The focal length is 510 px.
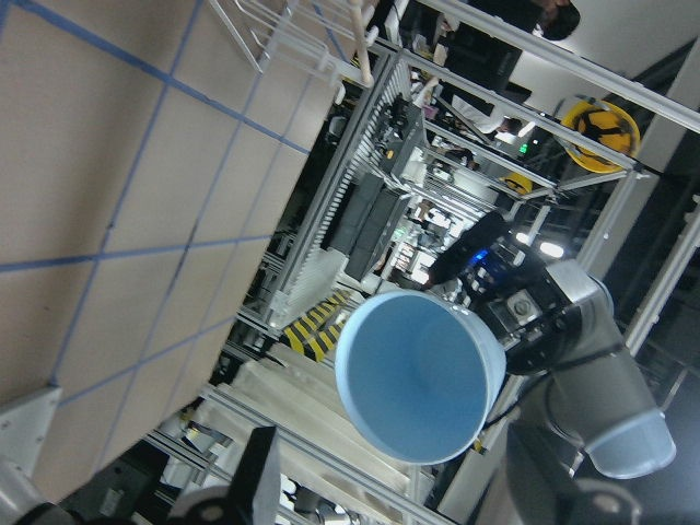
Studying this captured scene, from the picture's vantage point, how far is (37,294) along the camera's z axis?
23.79 inches

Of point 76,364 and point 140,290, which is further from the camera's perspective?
point 140,290

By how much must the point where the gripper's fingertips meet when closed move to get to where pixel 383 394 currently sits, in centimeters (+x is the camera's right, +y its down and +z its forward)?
(0.7, 2.5, 16.4)

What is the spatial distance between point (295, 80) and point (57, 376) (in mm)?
655

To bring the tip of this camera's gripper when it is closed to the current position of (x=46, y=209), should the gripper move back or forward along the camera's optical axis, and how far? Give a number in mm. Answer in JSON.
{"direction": "forward", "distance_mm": 385}

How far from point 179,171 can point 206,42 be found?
19.7 centimetres

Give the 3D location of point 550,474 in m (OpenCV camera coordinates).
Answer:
(0.048, 0.051, 0.123)

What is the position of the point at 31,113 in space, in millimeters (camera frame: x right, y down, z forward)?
(-293, -138, 461)

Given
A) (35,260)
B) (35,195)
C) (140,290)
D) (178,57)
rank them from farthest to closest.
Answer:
(140,290), (178,57), (35,260), (35,195)

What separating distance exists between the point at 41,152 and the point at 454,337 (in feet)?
1.438

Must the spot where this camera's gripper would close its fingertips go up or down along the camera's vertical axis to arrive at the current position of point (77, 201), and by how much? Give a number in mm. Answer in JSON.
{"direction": "up", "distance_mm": 130}

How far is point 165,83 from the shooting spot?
0.625 m

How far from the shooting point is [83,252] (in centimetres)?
64.9

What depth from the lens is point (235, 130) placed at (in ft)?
2.831

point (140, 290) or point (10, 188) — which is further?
point (140, 290)

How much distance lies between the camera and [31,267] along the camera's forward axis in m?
0.570

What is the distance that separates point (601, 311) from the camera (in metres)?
0.421

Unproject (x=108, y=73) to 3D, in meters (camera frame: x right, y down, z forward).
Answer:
(-0.255, -0.199, 0.529)

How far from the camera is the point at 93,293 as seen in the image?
2.353 feet

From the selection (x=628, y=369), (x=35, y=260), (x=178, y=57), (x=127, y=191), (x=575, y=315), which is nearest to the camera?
(x=575, y=315)

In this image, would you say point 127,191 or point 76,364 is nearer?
point 127,191

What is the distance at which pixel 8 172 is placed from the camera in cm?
46.7

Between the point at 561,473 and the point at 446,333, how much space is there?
0.205 metres

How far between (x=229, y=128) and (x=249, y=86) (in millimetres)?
76

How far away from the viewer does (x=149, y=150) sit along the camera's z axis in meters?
0.668

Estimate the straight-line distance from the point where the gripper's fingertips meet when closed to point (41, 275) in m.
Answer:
0.577

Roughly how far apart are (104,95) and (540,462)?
56.4 centimetres
